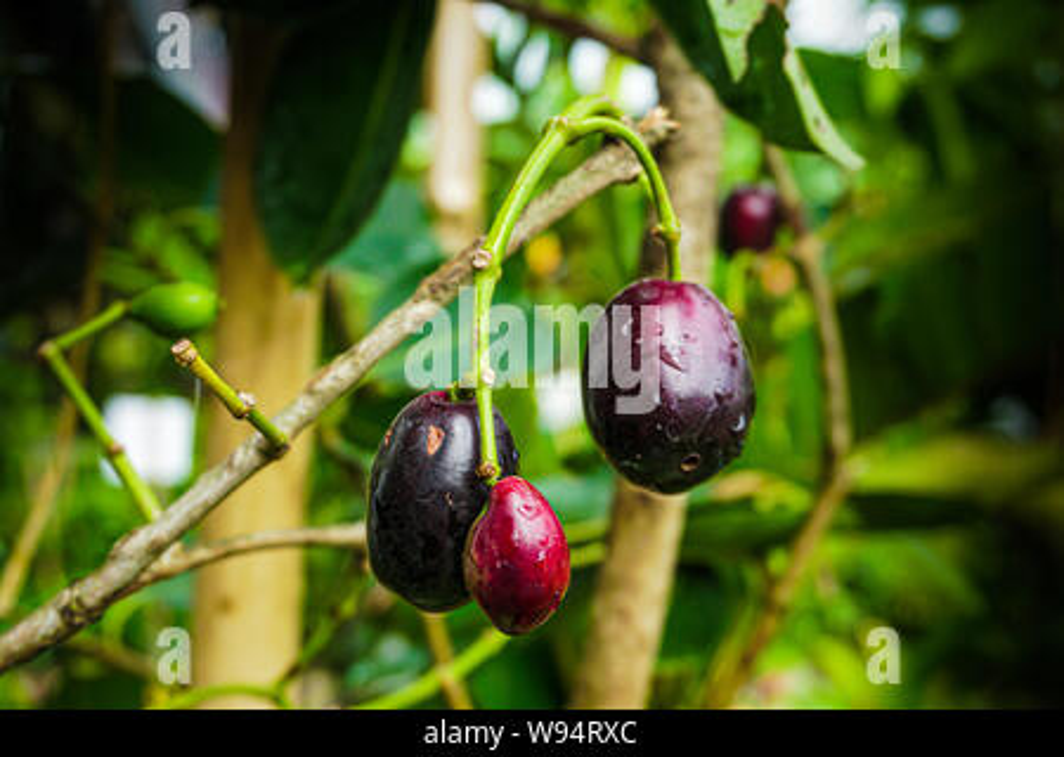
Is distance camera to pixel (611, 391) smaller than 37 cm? yes
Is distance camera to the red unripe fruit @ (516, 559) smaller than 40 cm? yes
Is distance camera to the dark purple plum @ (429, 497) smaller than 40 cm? yes
